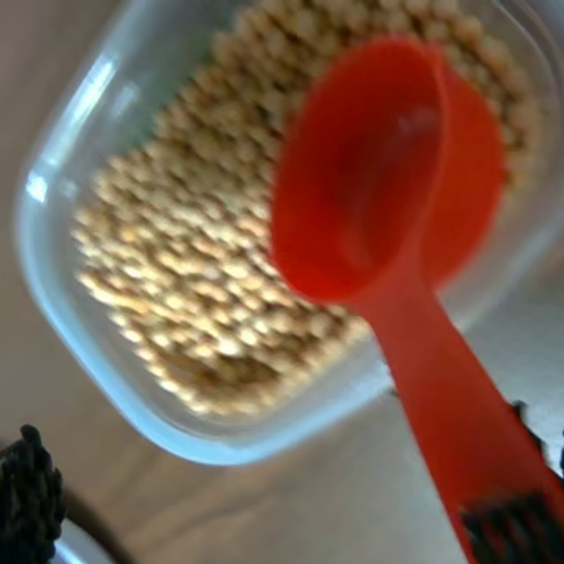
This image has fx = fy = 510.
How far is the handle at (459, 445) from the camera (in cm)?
8.8
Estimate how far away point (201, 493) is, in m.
0.246
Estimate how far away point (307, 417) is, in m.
0.143
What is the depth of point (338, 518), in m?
0.222
